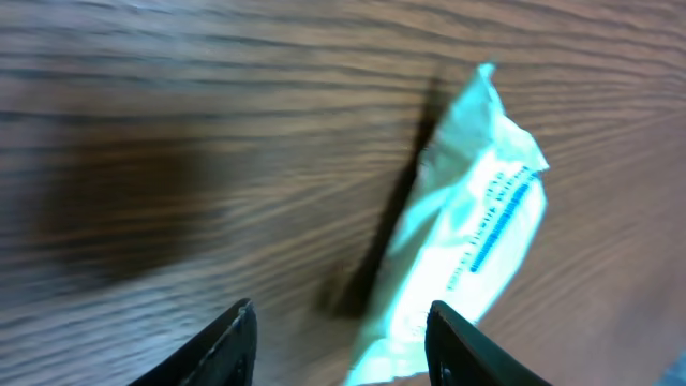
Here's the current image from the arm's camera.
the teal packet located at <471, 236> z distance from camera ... 12.7 centimeters.
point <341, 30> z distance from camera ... 12.2 centimeters.
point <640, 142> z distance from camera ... 27.3 centimeters.
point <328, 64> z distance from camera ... 12.2 centimeters.
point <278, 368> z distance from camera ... 13.6 centimeters.
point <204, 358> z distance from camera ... 6.3 centimeters.
